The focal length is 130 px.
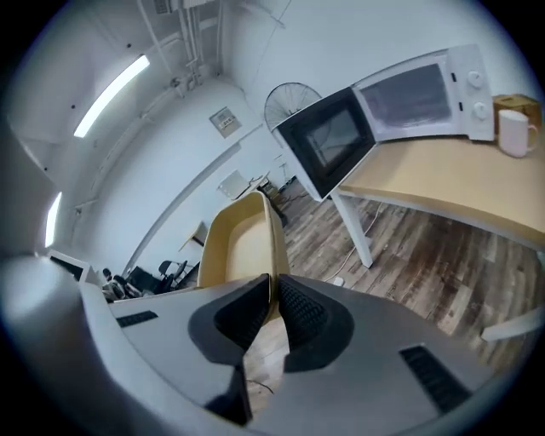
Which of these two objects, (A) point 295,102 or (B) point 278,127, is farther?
(A) point 295,102

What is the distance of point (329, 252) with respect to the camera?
3.630 ft

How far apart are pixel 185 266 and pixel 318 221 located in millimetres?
2941

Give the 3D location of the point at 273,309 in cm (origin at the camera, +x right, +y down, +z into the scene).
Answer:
(0.0, 8.6, 10.1)

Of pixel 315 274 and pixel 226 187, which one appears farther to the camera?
pixel 226 187

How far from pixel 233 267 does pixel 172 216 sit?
123.85 inches

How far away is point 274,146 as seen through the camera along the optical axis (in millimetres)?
2749

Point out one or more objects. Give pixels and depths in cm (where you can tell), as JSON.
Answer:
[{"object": "container", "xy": [240, 243], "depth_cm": 19.1}, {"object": "microwave", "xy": [410, 99]}]

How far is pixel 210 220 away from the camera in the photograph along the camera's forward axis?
9.034ft

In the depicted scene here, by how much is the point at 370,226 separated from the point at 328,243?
42.2 centimetres

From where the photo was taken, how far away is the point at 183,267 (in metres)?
2.42

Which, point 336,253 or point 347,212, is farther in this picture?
point 336,253

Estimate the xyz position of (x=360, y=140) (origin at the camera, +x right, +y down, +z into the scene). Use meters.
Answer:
(0.304, -0.261, 0.366)

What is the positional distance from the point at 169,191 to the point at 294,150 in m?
3.03

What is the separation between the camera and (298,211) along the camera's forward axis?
1.94 meters

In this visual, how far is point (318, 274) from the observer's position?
3.325 ft

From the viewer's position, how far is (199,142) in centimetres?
223.6

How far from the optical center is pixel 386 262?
27.70 inches
